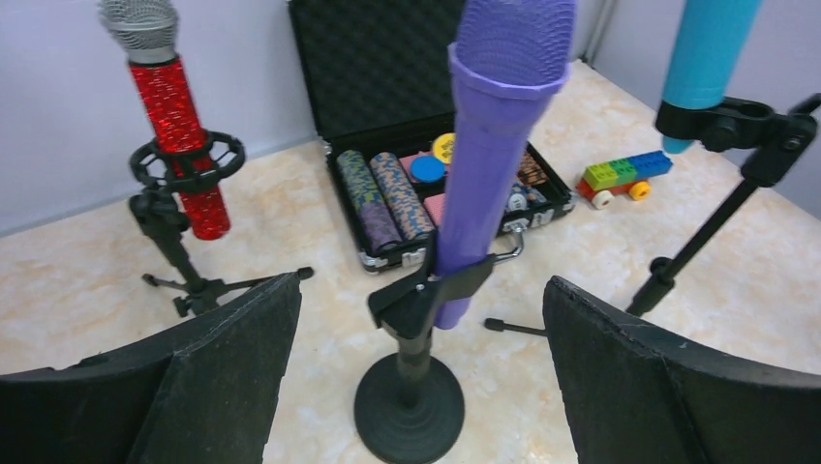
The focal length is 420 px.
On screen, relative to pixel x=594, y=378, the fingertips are higher.
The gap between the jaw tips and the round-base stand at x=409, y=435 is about 29.5 centimeters.
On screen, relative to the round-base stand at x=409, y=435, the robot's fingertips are higher.
